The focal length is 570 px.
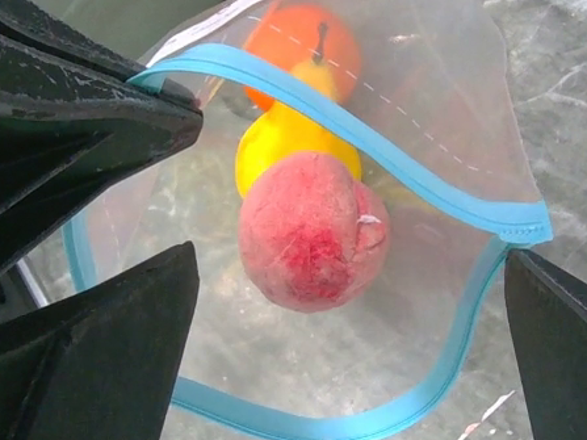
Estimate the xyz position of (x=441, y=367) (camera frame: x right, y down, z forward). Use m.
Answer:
(0.053, 0.052, 0.201)

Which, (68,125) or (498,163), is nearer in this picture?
(68,125)

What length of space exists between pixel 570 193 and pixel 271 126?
0.577 ft

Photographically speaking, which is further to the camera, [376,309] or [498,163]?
[376,309]

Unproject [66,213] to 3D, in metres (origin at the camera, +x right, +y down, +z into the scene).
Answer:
(-0.055, -0.002, 0.149)

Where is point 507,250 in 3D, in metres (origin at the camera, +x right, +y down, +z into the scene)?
(0.058, 0.008, 0.148)

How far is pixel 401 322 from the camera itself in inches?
13.52

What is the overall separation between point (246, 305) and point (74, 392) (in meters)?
0.298

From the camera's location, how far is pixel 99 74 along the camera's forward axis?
0.128 metres

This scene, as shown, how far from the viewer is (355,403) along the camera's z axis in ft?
1.140

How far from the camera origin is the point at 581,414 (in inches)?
3.60

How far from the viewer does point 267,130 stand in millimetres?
303

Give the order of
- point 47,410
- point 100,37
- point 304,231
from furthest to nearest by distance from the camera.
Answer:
point 100,37
point 304,231
point 47,410

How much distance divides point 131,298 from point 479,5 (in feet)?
1.072

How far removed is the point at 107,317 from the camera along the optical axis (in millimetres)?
105

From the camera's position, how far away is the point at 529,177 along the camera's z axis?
32.4 centimetres

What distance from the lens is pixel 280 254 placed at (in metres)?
0.239

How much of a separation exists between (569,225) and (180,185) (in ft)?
0.889

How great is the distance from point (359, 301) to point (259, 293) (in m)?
0.070

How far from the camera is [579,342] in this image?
0.296 ft

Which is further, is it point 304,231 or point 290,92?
point 304,231

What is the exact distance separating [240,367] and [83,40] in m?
0.289

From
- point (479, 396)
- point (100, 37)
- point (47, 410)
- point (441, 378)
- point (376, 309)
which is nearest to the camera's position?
point (47, 410)
